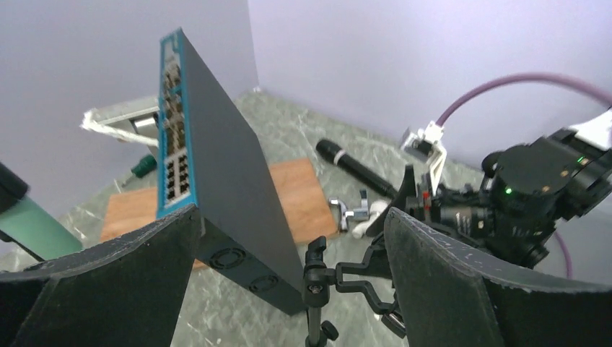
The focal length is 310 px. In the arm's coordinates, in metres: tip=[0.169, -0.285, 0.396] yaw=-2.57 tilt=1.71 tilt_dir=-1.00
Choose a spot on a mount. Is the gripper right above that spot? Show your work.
Mount: at (317, 278)
Going straight down, the gripper lands: below the picture
Gap right in the picture ≈ 0.014 m
Gap up in the picture ≈ 0.011 m
Picture right, in the arm's axes = (cos(yaw), sin(yaw)) = (cos(-2.57), sin(-2.57)) = (-0.841, -0.541)
Picture up, in the arm's axes = (-sin(yaw), cos(yaw)) = (0.541, -0.841)
Move = gap right · picture right + gap up · picture up = 0.014 · (-0.841, -0.541) + 0.011 · (0.541, -0.841) = (-0.006, -0.017) m
Target = tip + move = (0.169, -0.285) + (-0.006, -0.017) = (0.163, -0.302) m
Distance to move = √((-0.006)² + (-0.017)²) = 0.018 m
Lined up (within 0.02 m)? 0.018 < 0.02, so yes
